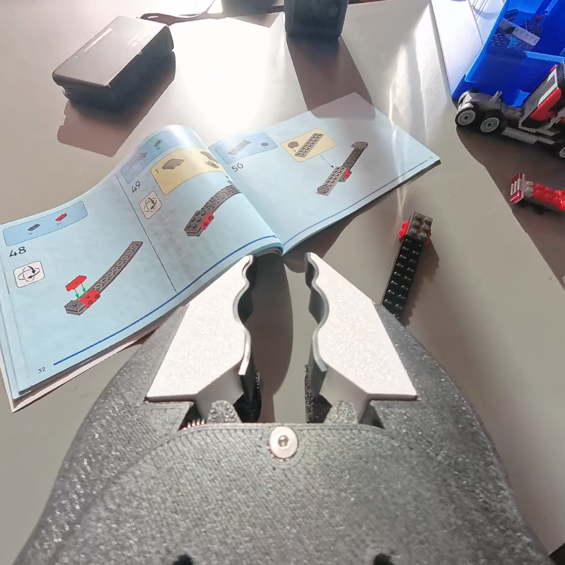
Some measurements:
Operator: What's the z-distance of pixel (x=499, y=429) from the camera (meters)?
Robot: Approx. 0.145 m.
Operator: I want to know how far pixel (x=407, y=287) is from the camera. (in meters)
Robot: Approx. 0.173 m.
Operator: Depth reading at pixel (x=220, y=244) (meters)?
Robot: Approx. 0.153 m.
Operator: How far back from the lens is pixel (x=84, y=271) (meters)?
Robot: Approx. 0.167 m.
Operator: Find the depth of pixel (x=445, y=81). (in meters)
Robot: Approx. 0.294 m.
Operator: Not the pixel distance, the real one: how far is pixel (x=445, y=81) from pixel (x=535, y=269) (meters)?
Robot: Approx. 0.259 m.
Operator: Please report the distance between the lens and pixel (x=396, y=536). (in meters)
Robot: Approx. 0.039 m.
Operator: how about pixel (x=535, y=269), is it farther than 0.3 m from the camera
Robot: No.
